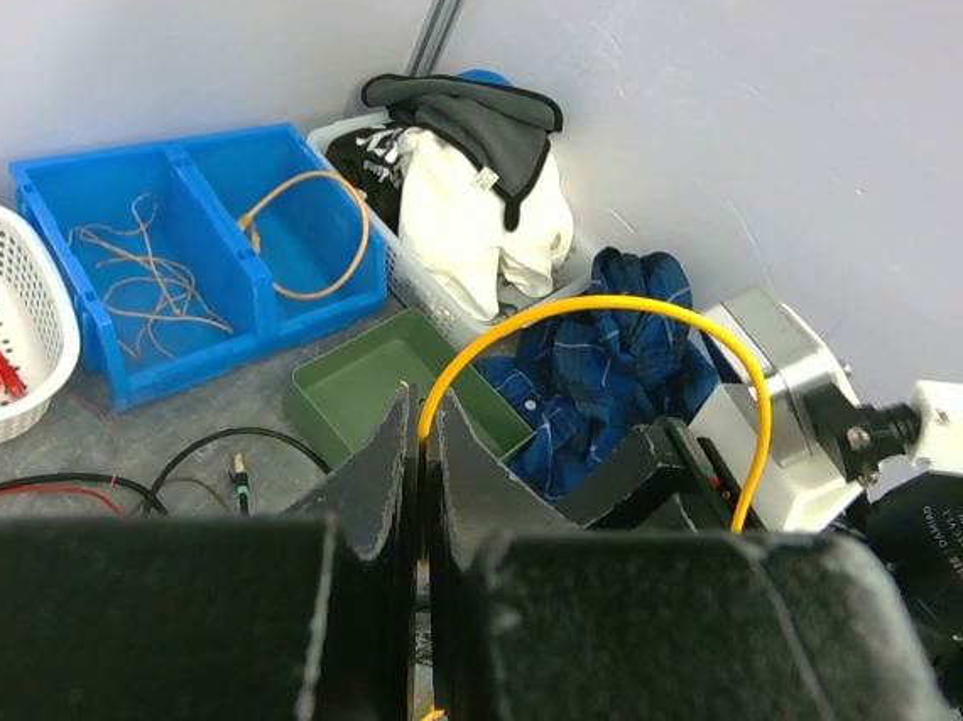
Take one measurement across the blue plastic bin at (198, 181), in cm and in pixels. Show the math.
Actual span ≈ 24.8 cm
Edges: (167, 141), (253, 359)
Span in the image = sqrt((253 - 167)^2 + (359 - 141)^2) = 234 px
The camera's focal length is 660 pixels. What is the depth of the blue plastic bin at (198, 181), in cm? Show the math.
Distance = focal length * actual span / span in the image = 660 * 24.8 / 234 = 69.9 cm
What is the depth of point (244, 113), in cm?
79.4
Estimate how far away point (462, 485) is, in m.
0.088
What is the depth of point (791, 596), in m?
0.031
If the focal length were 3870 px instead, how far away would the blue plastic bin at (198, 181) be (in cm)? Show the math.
Distance = focal length * actual span / span in the image = 3870 * 24.8 / 234 = 410.2 cm
